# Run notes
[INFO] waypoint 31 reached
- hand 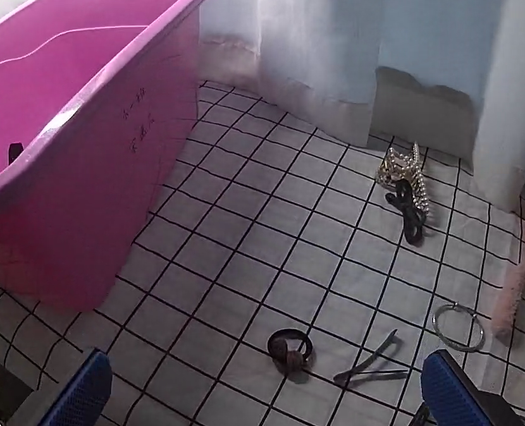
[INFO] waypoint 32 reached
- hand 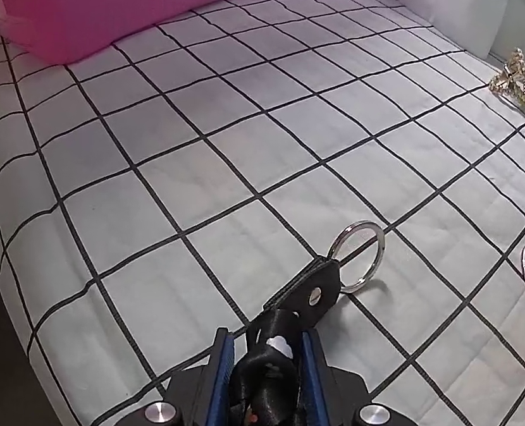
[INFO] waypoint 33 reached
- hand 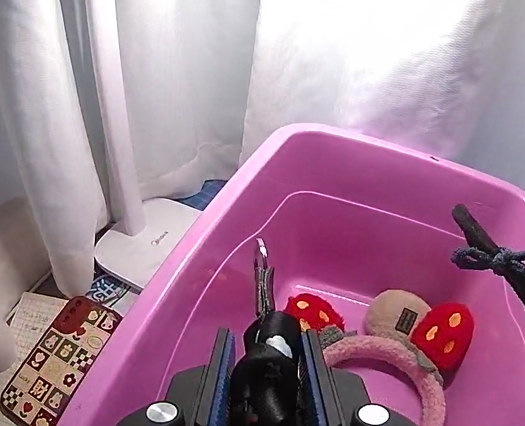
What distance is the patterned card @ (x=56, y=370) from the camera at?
32.9cm.

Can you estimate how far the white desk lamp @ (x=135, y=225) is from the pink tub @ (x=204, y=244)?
25.8cm.

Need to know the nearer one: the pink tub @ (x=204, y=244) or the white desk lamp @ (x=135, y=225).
The pink tub.

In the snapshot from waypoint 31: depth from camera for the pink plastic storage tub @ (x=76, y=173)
23.4cm.

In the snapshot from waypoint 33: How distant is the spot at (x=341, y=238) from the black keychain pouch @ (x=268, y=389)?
30.5cm.

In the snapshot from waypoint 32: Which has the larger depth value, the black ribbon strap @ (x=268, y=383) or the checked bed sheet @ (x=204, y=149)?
The checked bed sheet.

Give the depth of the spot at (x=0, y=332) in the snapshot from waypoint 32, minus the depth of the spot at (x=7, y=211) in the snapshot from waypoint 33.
47.5cm.

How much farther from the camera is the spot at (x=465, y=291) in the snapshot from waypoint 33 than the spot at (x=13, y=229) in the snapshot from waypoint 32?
19.6cm.

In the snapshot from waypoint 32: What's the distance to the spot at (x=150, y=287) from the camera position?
14.1cm.

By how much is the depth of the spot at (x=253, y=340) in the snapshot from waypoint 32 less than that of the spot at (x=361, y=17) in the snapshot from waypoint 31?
22.3cm.

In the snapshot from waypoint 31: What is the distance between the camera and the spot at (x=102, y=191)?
27.7cm.

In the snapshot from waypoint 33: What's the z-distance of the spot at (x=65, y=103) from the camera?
29.7cm.

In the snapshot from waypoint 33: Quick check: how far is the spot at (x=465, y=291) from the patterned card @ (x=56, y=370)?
42.5cm.

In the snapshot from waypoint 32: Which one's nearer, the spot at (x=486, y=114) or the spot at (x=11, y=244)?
The spot at (x=11, y=244).

